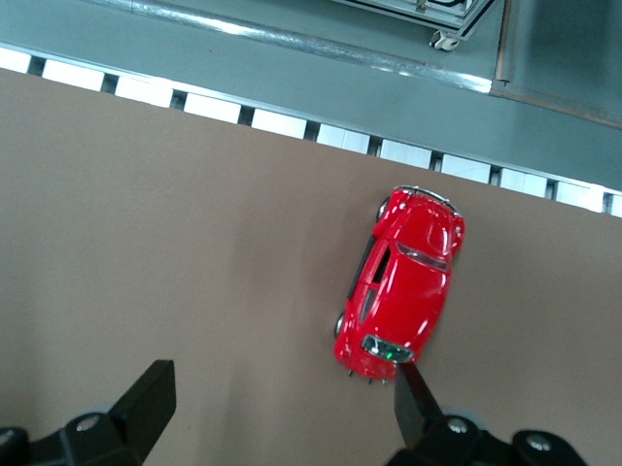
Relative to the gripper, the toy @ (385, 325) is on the right.
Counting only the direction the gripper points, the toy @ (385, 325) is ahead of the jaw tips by 0.8 in.
